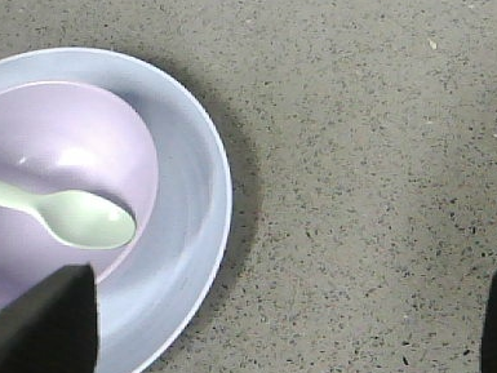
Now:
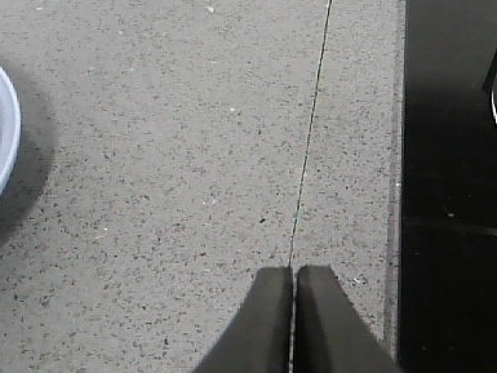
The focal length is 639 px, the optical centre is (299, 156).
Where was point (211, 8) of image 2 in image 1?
[434, 41]
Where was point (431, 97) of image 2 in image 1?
out of view
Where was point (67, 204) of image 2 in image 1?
[269, 288]
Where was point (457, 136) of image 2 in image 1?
out of view
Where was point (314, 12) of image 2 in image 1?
out of view
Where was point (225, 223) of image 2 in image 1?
[426, 348]
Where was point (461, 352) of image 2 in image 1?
out of view
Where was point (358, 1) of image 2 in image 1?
out of view
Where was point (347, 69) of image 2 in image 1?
out of view
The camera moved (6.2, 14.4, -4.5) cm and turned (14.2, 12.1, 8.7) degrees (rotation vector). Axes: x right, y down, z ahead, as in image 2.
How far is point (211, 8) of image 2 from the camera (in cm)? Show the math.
In image 1: (434, 41)
Lens distortion: small
Corrected for the turn = (434, 41) rotated by (-14.2, -12.1, -8.7) degrees = (290, 193)
Shift in y = 193 - 8 = 185 px
Pixels from centre = 193 - 156 = 37 px
Depth = (focal length × move down - pixels from centre × move ahead) / shift = (639 × 14.4 - 37 × (-4.5)) / 185 = (9201.6 - (-166.5)) / 185 = 9368.1 / 185 = 50.6 cm
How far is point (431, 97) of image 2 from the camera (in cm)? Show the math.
In image 1: out of view, so can't triangulate
Depth by eye ≈ 44.2 cm
